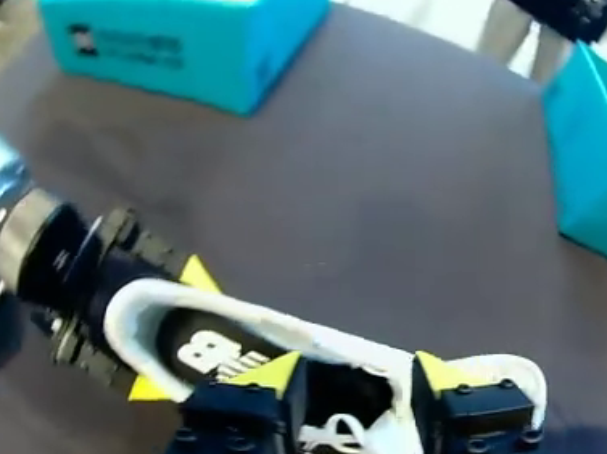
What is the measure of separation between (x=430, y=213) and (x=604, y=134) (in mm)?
250

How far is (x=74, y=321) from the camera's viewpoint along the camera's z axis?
0.201 meters

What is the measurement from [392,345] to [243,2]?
329mm

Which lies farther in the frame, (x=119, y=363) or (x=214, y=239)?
(x=214, y=239)

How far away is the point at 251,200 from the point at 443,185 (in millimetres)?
208

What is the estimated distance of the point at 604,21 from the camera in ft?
1.910

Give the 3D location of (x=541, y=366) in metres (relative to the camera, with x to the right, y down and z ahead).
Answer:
(0.242, 0.149, 0.268)

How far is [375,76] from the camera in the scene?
424 millimetres

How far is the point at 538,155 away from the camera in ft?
1.300

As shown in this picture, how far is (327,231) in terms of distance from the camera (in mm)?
318

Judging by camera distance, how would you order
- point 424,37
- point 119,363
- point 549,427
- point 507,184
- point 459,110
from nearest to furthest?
point 119,363
point 549,427
point 507,184
point 459,110
point 424,37

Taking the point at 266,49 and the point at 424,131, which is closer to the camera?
the point at 266,49

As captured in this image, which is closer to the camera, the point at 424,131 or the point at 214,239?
the point at 214,239

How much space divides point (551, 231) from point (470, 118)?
18.9 cm

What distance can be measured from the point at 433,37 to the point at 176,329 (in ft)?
1.903

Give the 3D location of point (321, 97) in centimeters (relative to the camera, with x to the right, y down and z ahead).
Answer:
(1.8, -15.9, 39.5)

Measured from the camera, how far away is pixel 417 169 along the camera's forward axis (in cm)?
36.0

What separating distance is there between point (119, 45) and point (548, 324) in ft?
1.940

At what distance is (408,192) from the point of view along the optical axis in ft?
1.131

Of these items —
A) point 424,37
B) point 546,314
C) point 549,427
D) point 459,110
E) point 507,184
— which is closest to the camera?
point 549,427

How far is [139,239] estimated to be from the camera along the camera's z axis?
24.1 centimetres

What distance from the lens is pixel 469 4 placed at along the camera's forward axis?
4.691 feet

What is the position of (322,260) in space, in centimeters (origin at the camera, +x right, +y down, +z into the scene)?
(1.7, 3.0, 30.6)
